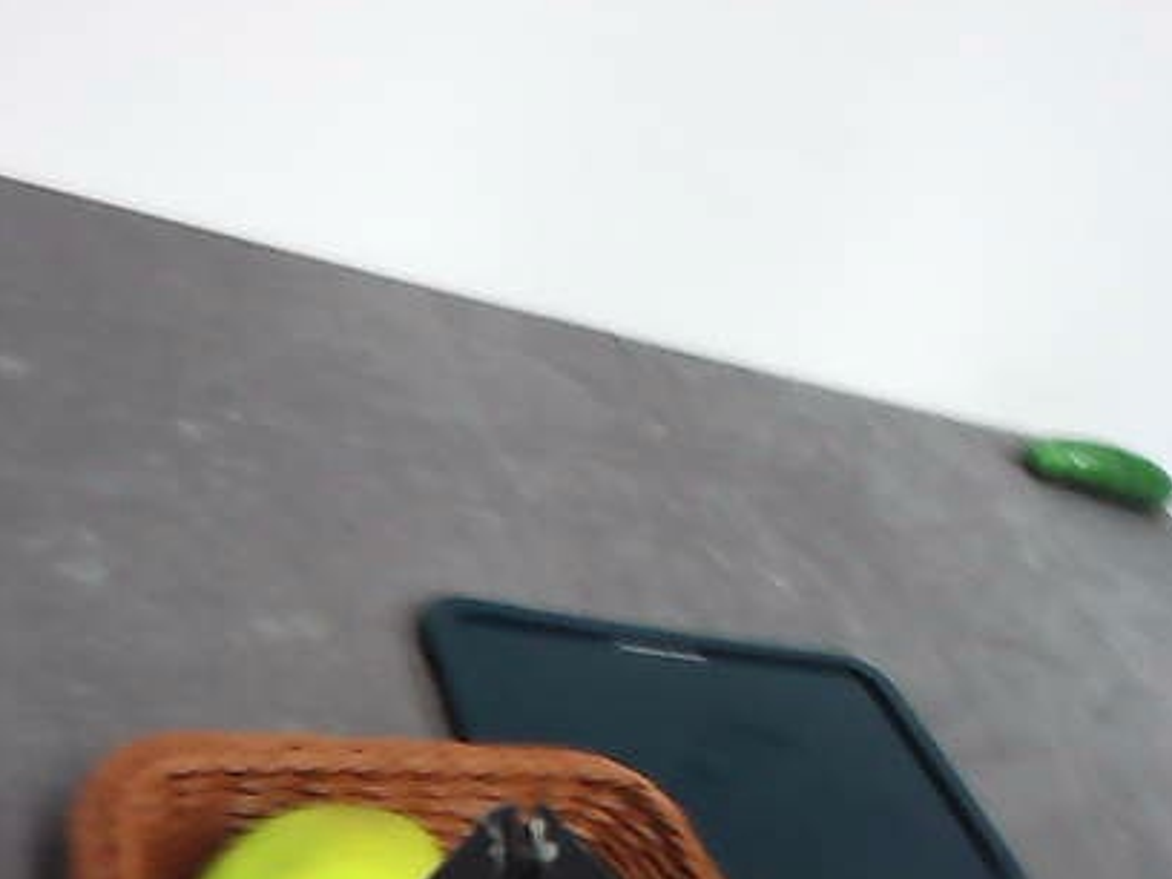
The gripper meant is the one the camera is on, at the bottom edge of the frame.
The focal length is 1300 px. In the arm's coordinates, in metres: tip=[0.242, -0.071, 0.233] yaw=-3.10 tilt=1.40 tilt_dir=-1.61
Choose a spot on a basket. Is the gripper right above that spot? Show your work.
Basket: at (417, 785)
Where the gripper would land: below the picture
Offset right in the picture ≈ 0.038 m
Offset up in the picture ≈ 0.209 m
Picture right, in the arm's axes = (cos(yaw), sin(yaw)) = (cos(-3.10), sin(-3.10)) = (-0.999, -0.042)
Picture up, in the arm's axes = (-sin(yaw), cos(yaw)) = (0.042, -0.999)
Move = offset right × picture right + offset up × picture up = 0.038 × (-0.999, -0.042) + 0.209 × (0.042, -0.999) = (-0.029, -0.210) m
New position = tip + move = (0.242, -0.071) + (-0.029, -0.210) = (0.213, -0.281) m
Length of the move = √((-0.029)² + (-0.210)²) = 0.212 m
Lined up (within 0.02 m)? 0.212 ≥ 0.02, so no
